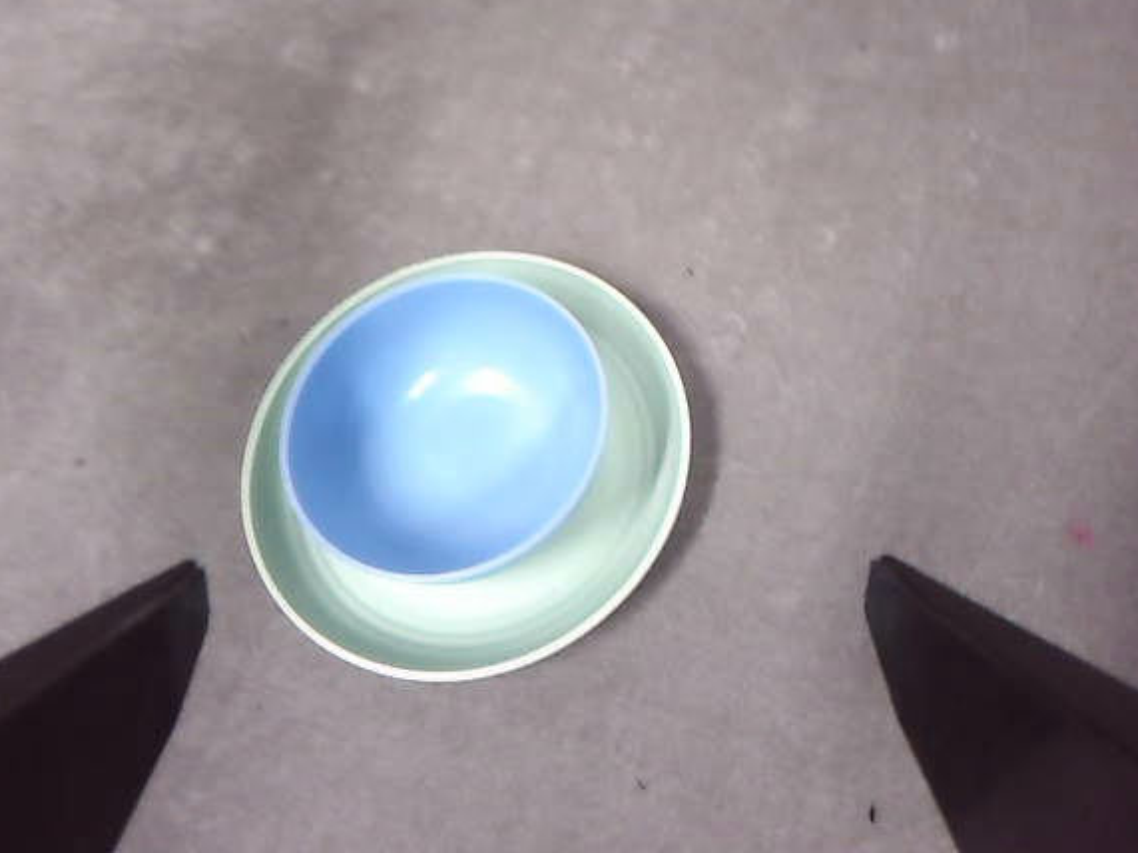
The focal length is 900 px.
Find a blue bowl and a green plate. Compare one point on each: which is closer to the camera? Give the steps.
Blue bowl: pixel (443, 429), depth ~ 42.4 cm
Green plate: pixel (509, 618), depth ~ 37.5 cm
Compare the depths: 37.5 < 42.4
Answer: green plate
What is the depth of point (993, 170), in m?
0.433
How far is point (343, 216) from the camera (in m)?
0.497
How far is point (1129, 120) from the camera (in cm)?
43.1
